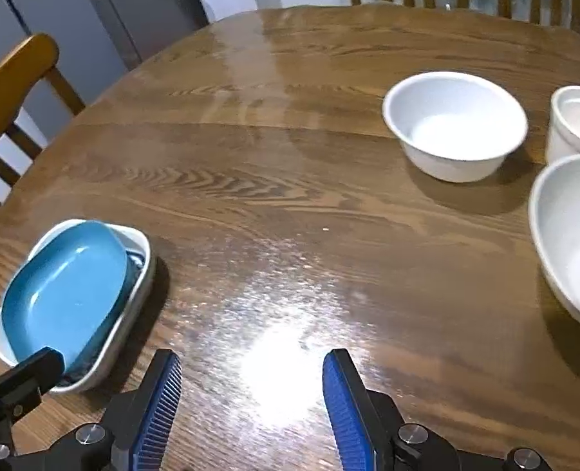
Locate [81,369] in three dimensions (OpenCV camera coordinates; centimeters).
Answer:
(-14.2, 9.2, 23.5)

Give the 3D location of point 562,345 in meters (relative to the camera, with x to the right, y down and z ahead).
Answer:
(0.175, 0.066, 0.201)

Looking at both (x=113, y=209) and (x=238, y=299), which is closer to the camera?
(x=238, y=299)

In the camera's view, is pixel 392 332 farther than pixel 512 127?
No

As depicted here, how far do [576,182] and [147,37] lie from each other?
4.325 feet

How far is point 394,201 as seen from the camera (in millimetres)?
297

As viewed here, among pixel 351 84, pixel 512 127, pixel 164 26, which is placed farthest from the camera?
pixel 164 26

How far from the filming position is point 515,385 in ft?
0.65

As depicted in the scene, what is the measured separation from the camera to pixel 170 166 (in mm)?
383

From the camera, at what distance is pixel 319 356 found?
9.27 inches

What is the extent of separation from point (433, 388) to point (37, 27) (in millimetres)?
1517

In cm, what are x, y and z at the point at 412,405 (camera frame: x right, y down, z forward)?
(7.2, 9.5, 20.5)

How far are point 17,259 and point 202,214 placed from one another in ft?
0.74

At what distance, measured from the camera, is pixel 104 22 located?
99.1 cm

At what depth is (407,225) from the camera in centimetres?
28.1

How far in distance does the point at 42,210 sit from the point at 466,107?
457 millimetres

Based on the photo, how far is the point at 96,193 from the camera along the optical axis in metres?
0.39

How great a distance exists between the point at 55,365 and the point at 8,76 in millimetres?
597

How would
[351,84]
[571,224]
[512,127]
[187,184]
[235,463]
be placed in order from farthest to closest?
[351,84]
[187,184]
[512,127]
[571,224]
[235,463]

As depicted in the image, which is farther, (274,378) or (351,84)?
(351,84)

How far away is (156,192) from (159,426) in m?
0.30

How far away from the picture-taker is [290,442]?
0.675 feet

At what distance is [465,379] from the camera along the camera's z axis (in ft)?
0.68
